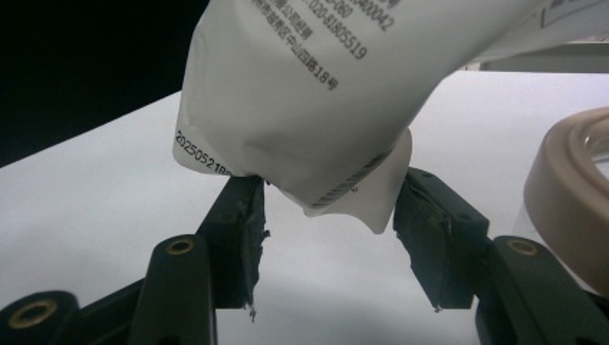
Query: how far the tape roll at [575, 194] from point [440, 229]
Answer in inches.
Result: About 1.1 inches
Query: Along the viewing direction, how far away is the tape roll at [575, 194] (inches)?
Result: About 2.5 inches
Query: Between point [441, 131] and point [440, 229], which is further from where the shot was taken?
Result: Point [441, 131]
Query: Which one is closer to the lens, point [602, 121] or point [265, 296], in this image?
Result: Point [602, 121]
